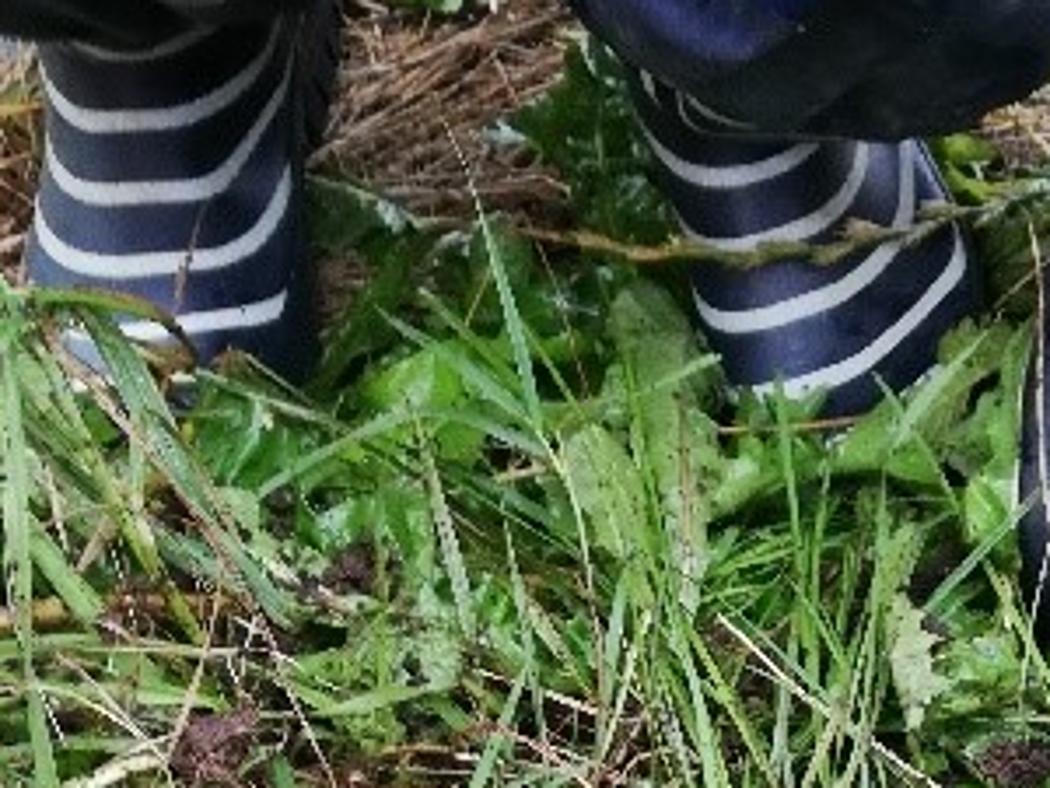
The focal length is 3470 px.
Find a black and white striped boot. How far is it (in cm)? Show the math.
Pixel: (190, 180)
Endpoints: (187, 29), (201, 358)
Size in the image = sqrt((201 - 187)^2 + (358 - 29)^2) = 329 px
Physical size: about 11.5 cm
Distance from the camera = focal length * physical size / size in the image = 3470 * 11.5 / 329 = 121.3 cm
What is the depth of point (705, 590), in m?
1.133
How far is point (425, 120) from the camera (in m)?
1.322
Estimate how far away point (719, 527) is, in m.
1.158
